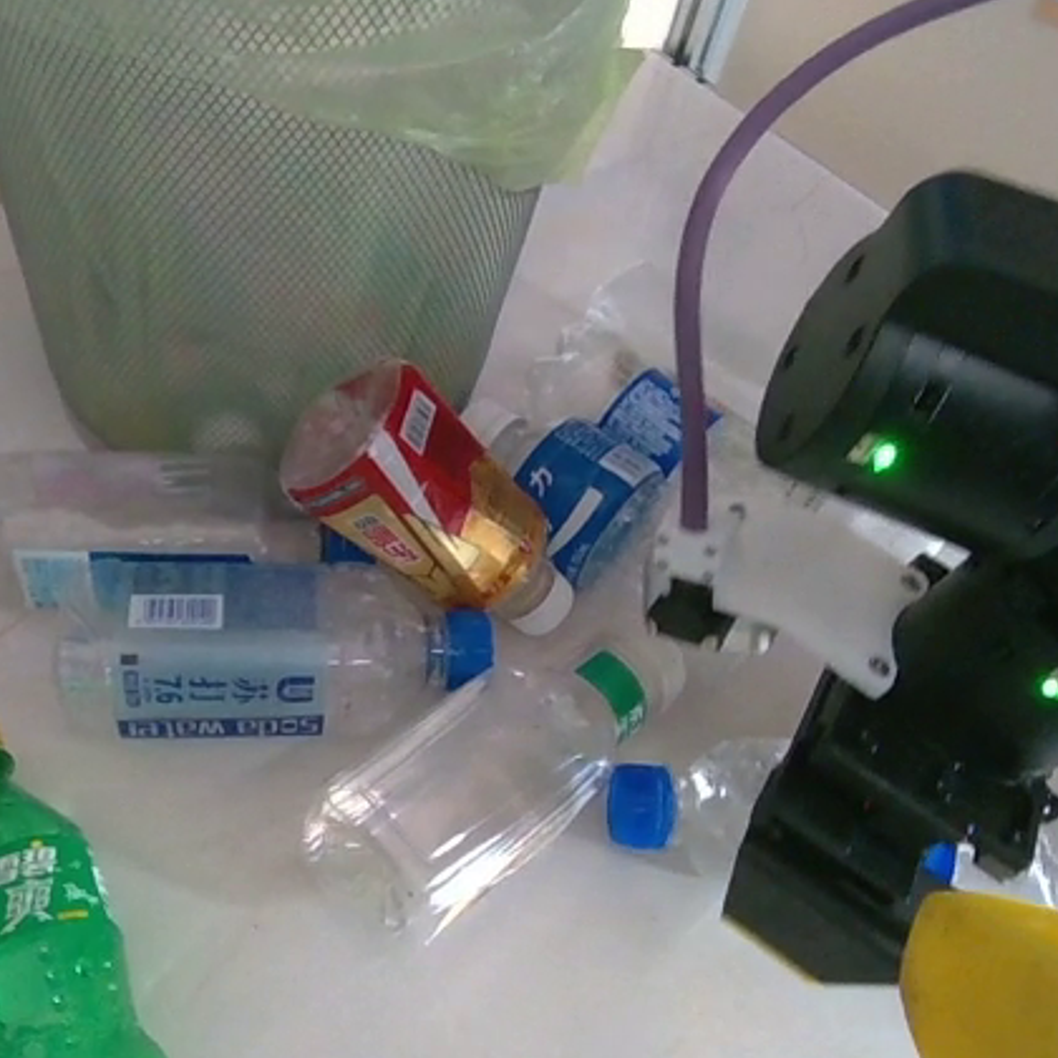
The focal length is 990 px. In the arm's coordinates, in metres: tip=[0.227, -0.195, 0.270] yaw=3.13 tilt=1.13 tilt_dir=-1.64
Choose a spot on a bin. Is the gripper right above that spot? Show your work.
Bin: at (265, 205)
Where the gripper would land: below the image
Gap right in the image ≈ -0.033 m
Gap up in the image ≈ 0.262 m
Image right, in the arm's axes = (cos(yaw), sin(yaw)) = (cos(3.13), sin(3.13)) = (-1.000, 0.012)
Image up, in the arm's axes = (-sin(yaw), cos(yaw)) = (-0.012, -1.000)
Move = gap right × image right + gap up × image up = -0.033 × (-1.000, 0.012) + 0.262 × (-0.012, -1.000) = (0.030, -0.262) m
New position = tip + move = (0.227, -0.195) + (0.030, -0.262) = (0.257, -0.457) m
Length of the move = √(0.030² + (-0.262)²) = 0.264 m
Lined up (within 0.02 m)? 0.264 ≥ 0.02, so no
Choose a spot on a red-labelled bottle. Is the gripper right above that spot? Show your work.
Red-labelled bottle: at (416, 482)
Where the gripper would land: below the image
Gap right in the image ≈ 0.025 m
Gap up in the image ≈ 0.214 m
Image right, in the arm's axes = (cos(yaw), sin(yaw)) = (cos(3.13), sin(3.13)) = (-1.000, 0.012)
Image up, in the arm's axes = (-sin(yaw), cos(yaw)) = (-0.012, -1.000)
Move = gap right × image right + gap up × image up = 0.025 × (-1.000, 0.012) + 0.214 × (-0.012, -1.000) = (-0.028, -0.214) m
New position = tip + move = (0.227, -0.195) + (-0.028, -0.214) = (0.199, -0.409) m
Length of the move = √((-0.028)² + (-0.214)²) = 0.216 m
Lined up (within 0.02 m)? 0.216 ≥ 0.02, so no
